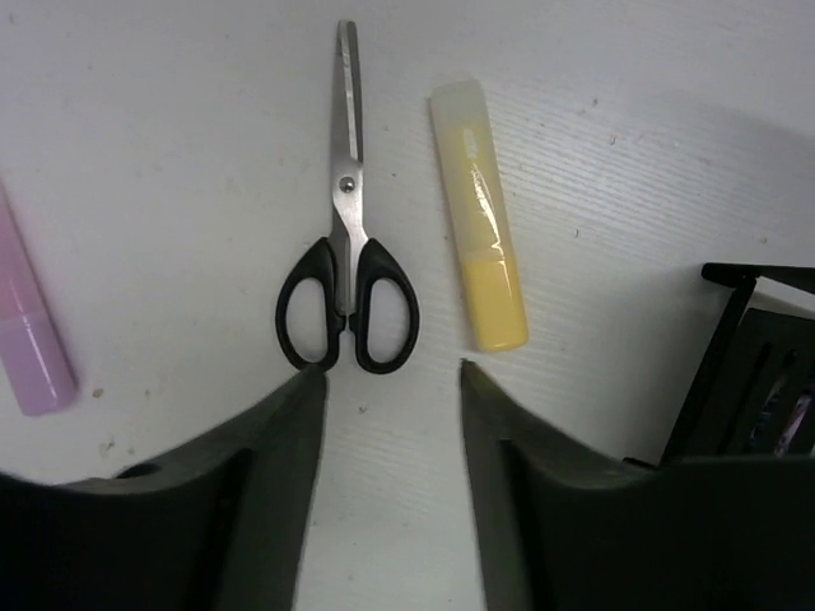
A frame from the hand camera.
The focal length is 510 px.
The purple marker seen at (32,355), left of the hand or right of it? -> left
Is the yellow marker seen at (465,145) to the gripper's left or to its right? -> right
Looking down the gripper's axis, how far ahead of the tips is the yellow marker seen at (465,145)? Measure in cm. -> 11.4 centimetres
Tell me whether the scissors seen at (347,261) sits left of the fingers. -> yes
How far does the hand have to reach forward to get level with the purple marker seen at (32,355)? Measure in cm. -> 4.9 centimetres
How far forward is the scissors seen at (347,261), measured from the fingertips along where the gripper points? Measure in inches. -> 3.2 inches
